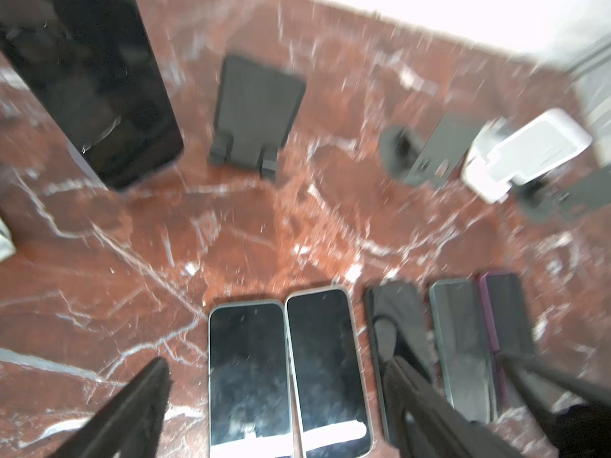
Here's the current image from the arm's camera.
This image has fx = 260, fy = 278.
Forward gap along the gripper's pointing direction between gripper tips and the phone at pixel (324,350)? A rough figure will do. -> Approx. 12 centimetres
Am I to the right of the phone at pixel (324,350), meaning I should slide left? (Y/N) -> N
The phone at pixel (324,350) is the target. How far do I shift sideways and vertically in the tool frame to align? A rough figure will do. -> Right 5 centimetres, then down 13 centimetres
